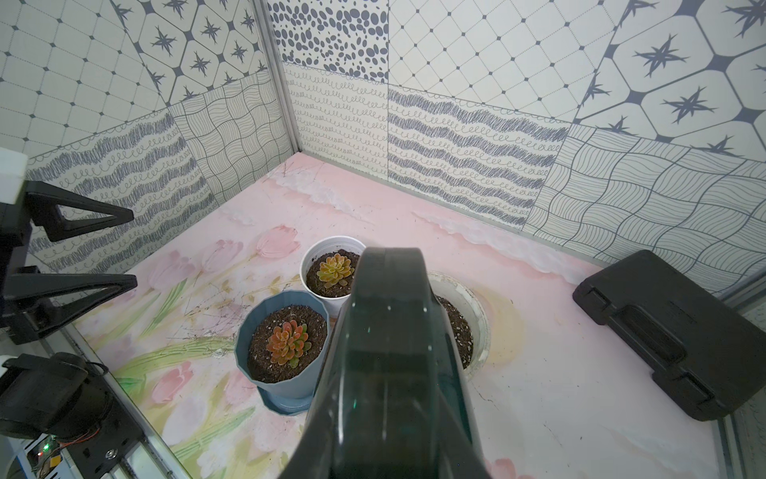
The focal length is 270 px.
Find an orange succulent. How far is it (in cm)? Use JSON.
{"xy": [288, 345], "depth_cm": 40.0}
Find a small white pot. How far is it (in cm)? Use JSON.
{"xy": [333, 243], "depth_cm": 53.2}
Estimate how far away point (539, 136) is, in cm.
56.0
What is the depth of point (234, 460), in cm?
40.0
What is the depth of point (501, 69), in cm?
52.7
